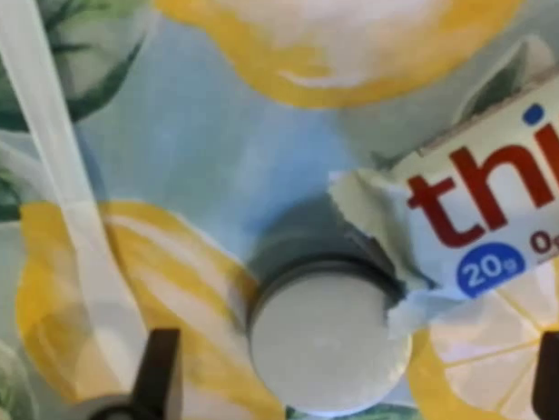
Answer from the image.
Ignore everything else; how wide is the round white lid located at (329,341) in centimeters? Roughly is fine. Format: JSON
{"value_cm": 4}

Quick one: depth of the white stick located at (53,128) in centimeters? Roughly is fine. Format: JSON
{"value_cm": 17}

depth from camera for the worktop located at (236,145)
In centimeters, please. Roughly is fine. Format: JSON
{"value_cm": 17}

